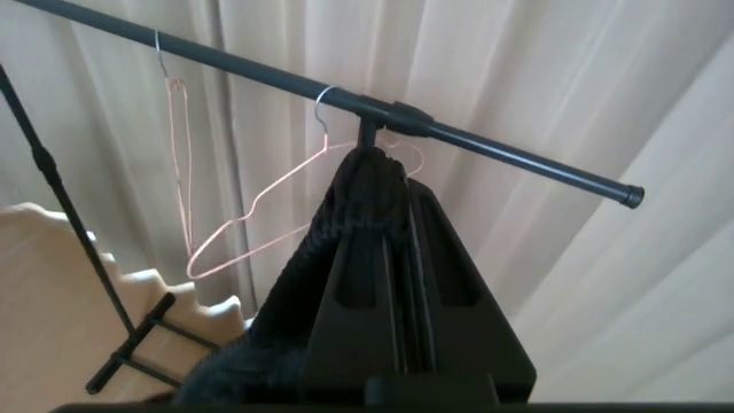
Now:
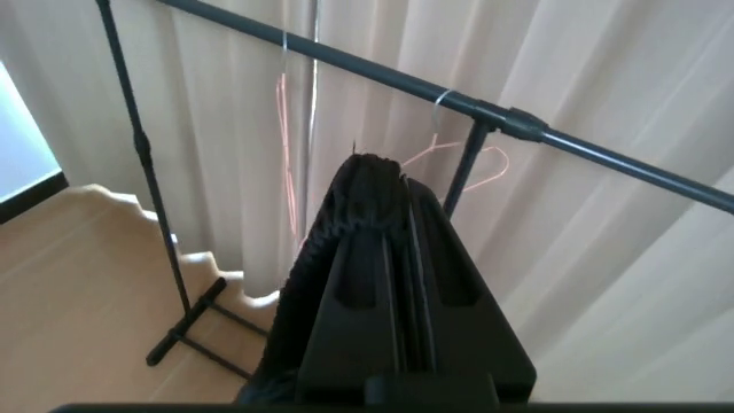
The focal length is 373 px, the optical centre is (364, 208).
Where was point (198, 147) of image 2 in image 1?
[125, 159]
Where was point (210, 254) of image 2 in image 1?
[154, 269]
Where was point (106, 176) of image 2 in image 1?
[37, 193]
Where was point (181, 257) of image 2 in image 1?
[122, 276]
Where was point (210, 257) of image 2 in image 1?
[155, 272]
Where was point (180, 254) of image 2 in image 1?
[121, 272]
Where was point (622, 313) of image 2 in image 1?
[560, 302]
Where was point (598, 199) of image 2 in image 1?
[522, 189]
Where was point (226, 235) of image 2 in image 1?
[168, 249]
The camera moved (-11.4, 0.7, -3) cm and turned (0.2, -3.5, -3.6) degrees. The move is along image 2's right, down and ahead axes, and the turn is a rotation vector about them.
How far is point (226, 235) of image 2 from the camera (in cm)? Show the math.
Match in image 1: (168, 249)
Lens distortion: small
Without the rotation = (168, 249) rotated by (-0.2, 3.5, 3.6) degrees = (194, 238)
Parallax in x = 194 - 226 = -32 px
Pixels from centre = 194 - 364 = -170 px
Depth = (focal length * move right - pixels from centre * move ahead) / parallax = (373 * (-11.4) - (-170) * (-3)) / (-32) = (-4252.2 - 510) / (-32) = -4762.2 / (-32) = 148.8 cm
